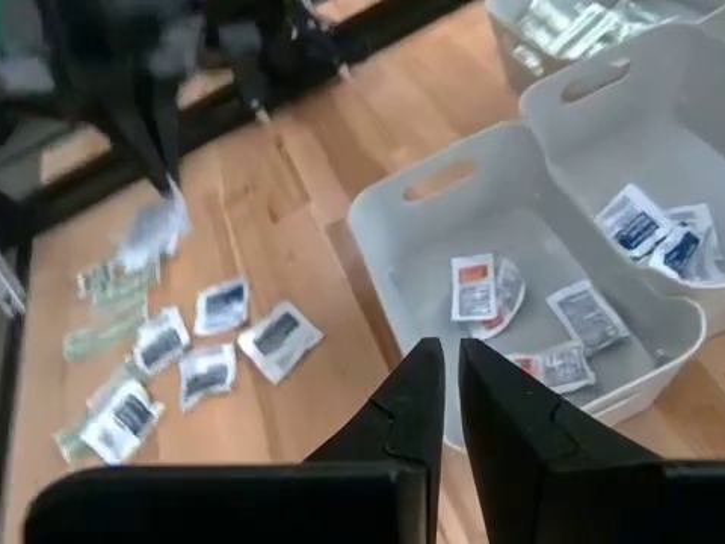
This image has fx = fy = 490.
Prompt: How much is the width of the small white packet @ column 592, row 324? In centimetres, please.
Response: Just about 3.1 centimetres.

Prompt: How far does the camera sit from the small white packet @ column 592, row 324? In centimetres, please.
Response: Depth: 31.1 centimetres.

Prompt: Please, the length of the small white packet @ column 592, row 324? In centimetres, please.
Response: 5.0 centimetres or so.

